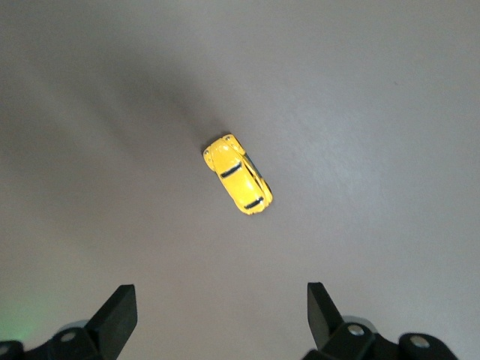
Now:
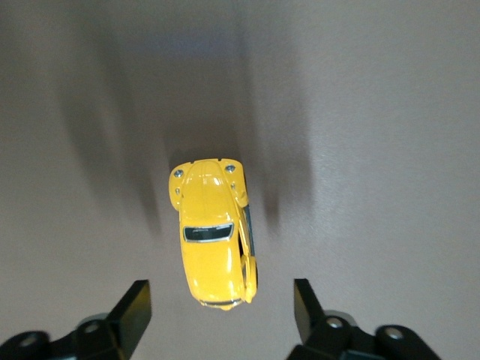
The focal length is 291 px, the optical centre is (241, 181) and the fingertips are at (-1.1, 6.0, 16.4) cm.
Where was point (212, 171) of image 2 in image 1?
[221, 144]
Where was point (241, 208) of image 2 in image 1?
[242, 155]
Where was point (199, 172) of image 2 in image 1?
[215, 147]
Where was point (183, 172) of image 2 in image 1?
[208, 150]
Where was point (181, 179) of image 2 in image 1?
[209, 154]
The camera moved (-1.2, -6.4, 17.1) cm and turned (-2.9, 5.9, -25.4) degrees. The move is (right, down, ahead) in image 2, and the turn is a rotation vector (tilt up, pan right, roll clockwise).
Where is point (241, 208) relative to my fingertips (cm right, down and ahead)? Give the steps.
Same point in image 1: (242, 155)
Lens distortion: small
Corrected for the turn = (242, 155) rotated by (2.9, -5.9, 25.4) degrees = (227, 137)
Disparity in y = 137 - 208 = -71 px
Pixels from centre = 137 - 181 = -44 px
Depth = (focal length × move down - pixels from centre × move ahead) / disparity = (291 × (-6.4) - (-44) × 17.1) / (-71) = (-1862.4 - (-752.4)) / (-71) = -1110 / (-71) = 15.6 cm
Right of the camera = (x - centre x) × depth / focal length = (241 - 241) × 15.6 / 291 = 0.0 cm
Down from the camera = (y - centre y) × depth / focal length = (208 - 181) × 15.6 / 291 = 1.4 cm
Offset = (right, down, depth) - fingertips = (0.0, 1.4, 15.6) - (-1.1, 6.0, 16.4) = (1.1, -4.6, -0.8) cm
Would closing now pinch that exact spot? no
